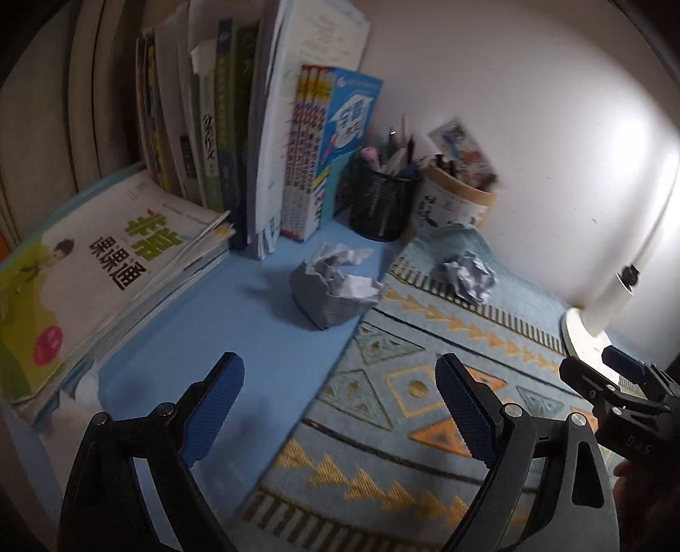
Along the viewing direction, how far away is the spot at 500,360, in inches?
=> Roughly 8.9 in.
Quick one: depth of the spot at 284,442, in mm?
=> 151 mm from the camera.
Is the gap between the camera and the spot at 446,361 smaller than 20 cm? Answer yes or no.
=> Yes.
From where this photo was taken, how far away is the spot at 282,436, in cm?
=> It's 15.4 cm away.
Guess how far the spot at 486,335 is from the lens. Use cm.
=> Close to 24.8 cm.
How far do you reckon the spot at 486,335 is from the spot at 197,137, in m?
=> Best guess: 0.360 m.
